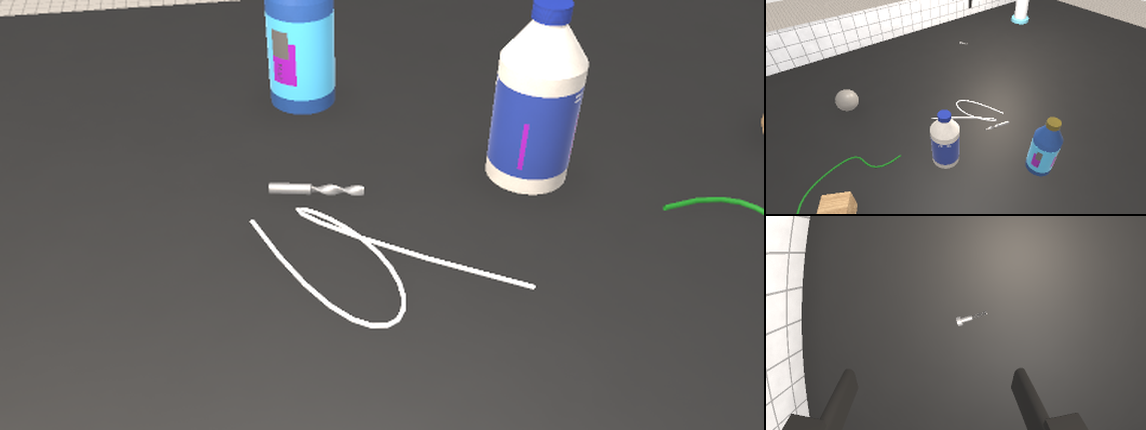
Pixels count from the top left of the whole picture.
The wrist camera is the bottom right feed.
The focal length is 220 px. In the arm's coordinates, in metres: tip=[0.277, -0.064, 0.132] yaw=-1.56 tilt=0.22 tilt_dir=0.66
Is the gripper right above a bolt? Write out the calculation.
Bolt: at (969, 318)
Spot straight below the gripper: (952, 310)
Gap right in the picture ~ 0.021 m
Gap up in the picture ~ -0.008 m
Picture right, in the arm's axes = (cos(yaw), sin(yaw)) = (cos(-1.56), sin(-1.56)) = (0.011, -1.000)
Picture up, in the arm's axes = (-sin(yaw), cos(yaw)) = (1.000, 0.011)
Move = gap right * picture right + gap up * picture up = 0.021 * (0.011, -1.000) + (-0.008) * (1.000, 0.011) = (-0.008, -0.021) m
Goal = tip + move = (0.277, -0.064) + (-0.008, -0.021) = (0.269, -0.085) m
Length of the move = sqrt((-0.008)**2 + (-0.021)**2) = 0.022 m
Lined up (within 0.02 m)? 0.022 >= 0.02, so no
